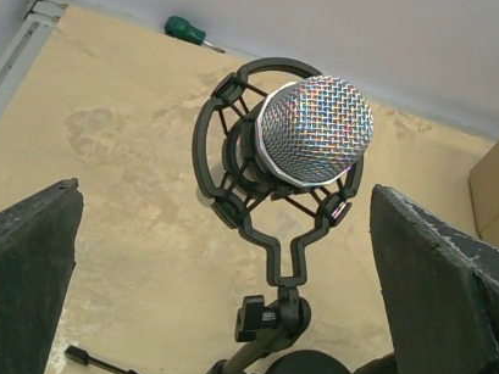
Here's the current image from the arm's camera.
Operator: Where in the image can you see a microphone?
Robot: [315, 129]
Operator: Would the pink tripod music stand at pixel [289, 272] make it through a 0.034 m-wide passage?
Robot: This photo doesn't show any pink tripod music stand.
